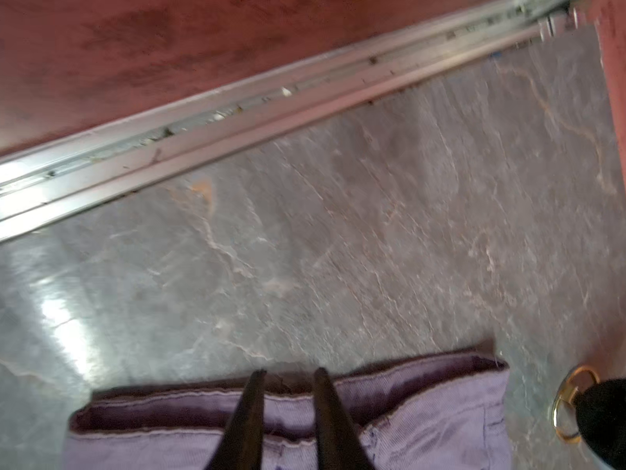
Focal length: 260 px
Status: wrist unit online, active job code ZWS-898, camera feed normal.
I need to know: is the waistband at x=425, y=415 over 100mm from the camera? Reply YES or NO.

YES.

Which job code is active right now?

ZWS-898

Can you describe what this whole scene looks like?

A purple garment lies on a grey, marble-patterned surface, with two dark gripper fingers reaching in over its top edge. A metal track runs diagonally across the upper part, with a reddish surface beyond it. At the lower right there is a gold-coloured ring next to something black.

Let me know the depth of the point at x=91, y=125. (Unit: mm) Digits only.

172

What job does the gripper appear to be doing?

Probably handling or folding a garment

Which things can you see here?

I can see a purple garment, two dark gripper fingers, a grey marbled surface, a metal track, a reddish surface, and a gold ring beside a black object.

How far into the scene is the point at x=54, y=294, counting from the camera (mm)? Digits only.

135

